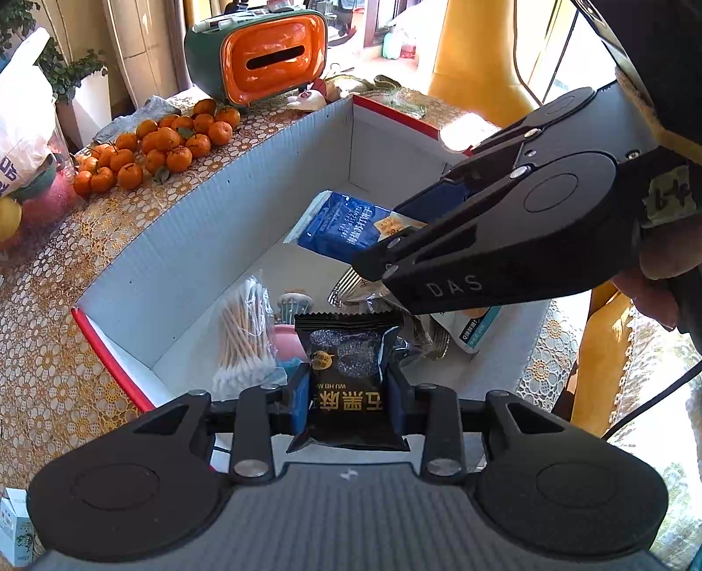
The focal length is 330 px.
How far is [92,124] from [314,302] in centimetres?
155.3

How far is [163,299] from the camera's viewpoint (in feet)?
0.679

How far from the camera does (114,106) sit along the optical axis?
113.5 cm

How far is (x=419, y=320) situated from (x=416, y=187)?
5.27 inches

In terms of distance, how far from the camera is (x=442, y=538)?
4.1 centimetres

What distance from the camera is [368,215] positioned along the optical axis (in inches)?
7.47

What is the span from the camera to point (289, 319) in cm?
23.7

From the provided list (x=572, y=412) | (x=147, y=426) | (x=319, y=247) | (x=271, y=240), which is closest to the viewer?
(x=147, y=426)

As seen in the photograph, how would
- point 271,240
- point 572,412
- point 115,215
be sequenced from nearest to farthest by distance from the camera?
1. point 271,240
2. point 115,215
3. point 572,412

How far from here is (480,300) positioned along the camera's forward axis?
90 millimetres

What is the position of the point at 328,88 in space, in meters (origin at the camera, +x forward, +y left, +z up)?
(0.422, 0.029, 0.302)

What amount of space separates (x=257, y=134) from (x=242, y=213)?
0.749ft

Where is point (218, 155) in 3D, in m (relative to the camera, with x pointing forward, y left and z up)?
(0.372, 0.165, 0.174)

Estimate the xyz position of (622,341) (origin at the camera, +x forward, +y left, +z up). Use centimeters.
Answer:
(47.0, -53.7, -9.5)

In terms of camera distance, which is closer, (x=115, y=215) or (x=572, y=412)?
(x=115, y=215)

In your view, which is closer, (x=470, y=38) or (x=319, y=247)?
(x=319, y=247)

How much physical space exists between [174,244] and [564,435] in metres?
0.221

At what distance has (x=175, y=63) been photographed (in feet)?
3.358

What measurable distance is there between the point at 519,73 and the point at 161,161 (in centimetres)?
69.7

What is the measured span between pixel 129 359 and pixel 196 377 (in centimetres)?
6.5

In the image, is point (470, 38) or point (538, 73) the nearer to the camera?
point (470, 38)

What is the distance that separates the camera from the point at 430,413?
82 millimetres

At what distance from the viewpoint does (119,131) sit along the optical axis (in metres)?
0.403
